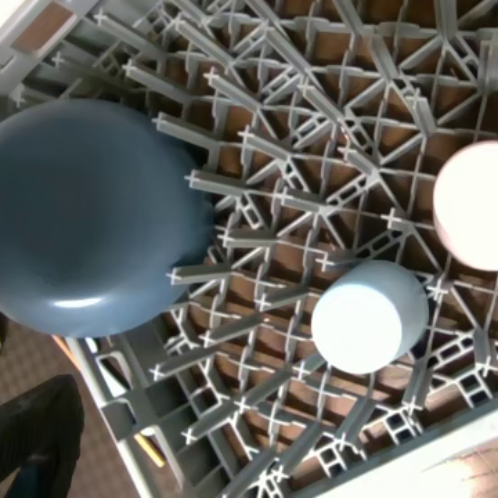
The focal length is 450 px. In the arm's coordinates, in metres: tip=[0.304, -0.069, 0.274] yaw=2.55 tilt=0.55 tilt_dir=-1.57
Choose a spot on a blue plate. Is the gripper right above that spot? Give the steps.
Blue plate: pixel (72, 223)
Spot straight below the gripper: (422, 303)
Error right in the picture ≈ -0.245 m
Error up in the picture ≈ 0.055 m
Picture right, in the arm's axes = (cos(yaw), sin(yaw)) = (cos(2.55), sin(2.55)) = (-0.830, 0.558)
Picture up, in the arm's axes = (-sin(yaw), cos(yaw)) = (-0.558, -0.830)
Move = error right × picture right + error up × picture up = -0.245 × (-0.830, 0.558) + 0.055 × (-0.558, -0.830) = (0.173, -0.182) m
Goal = tip + move = (0.304, -0.069) + (0.173, -0.182) = (0.477, -0.251) m
Length of the move = √(0.173² + (-0.182)²) = 0.251 m
Lined up (within 0.02 m)? 0.251 ≥ 0.02, so no
